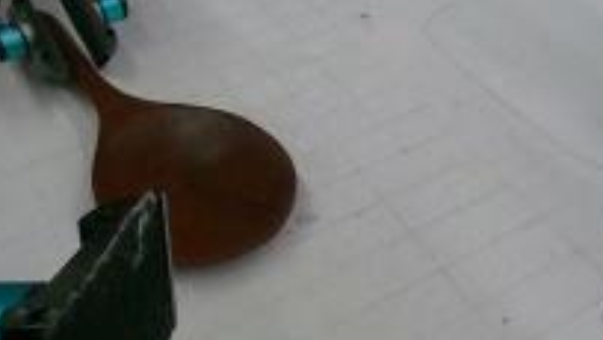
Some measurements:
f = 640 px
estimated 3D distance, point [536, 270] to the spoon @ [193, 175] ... 5 in
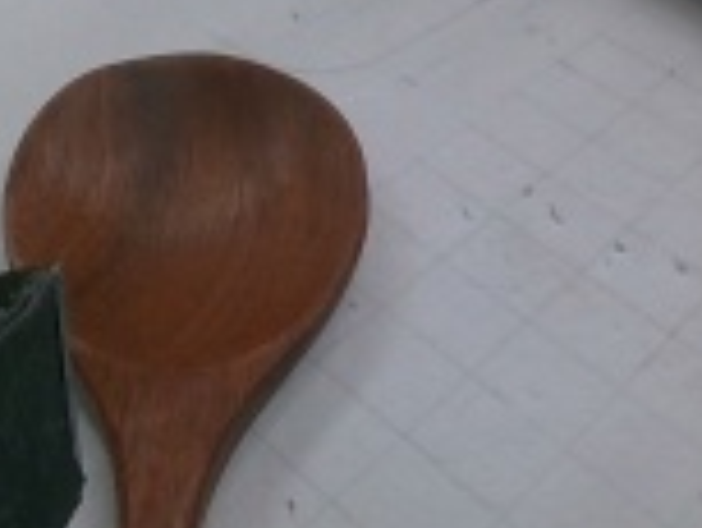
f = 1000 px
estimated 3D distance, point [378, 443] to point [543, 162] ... 4 in
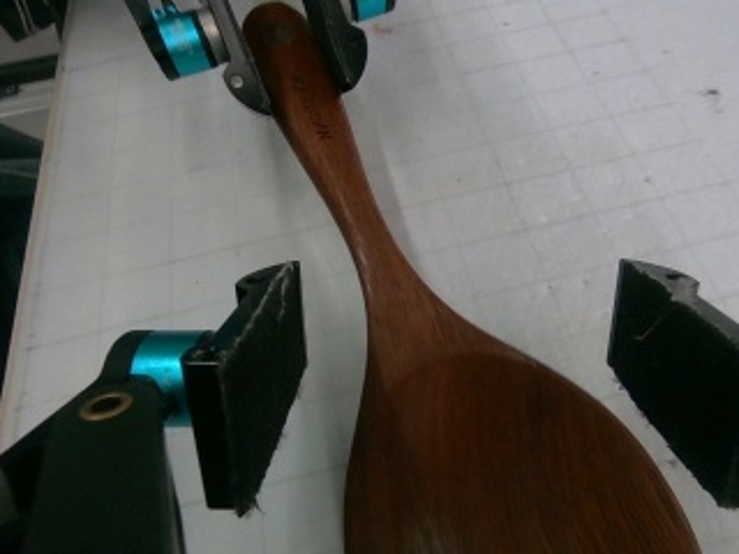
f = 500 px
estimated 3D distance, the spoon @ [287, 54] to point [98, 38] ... 6 in
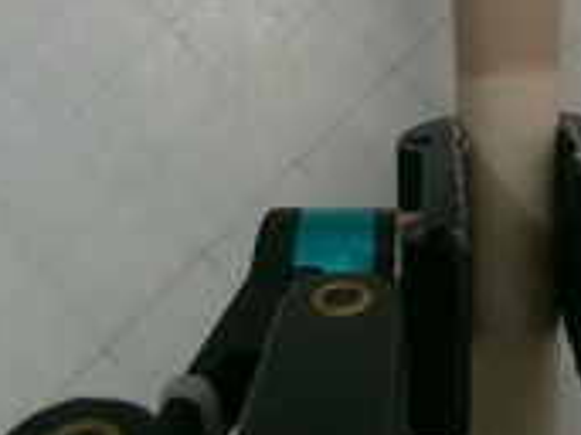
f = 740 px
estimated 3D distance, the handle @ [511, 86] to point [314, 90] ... 2 in
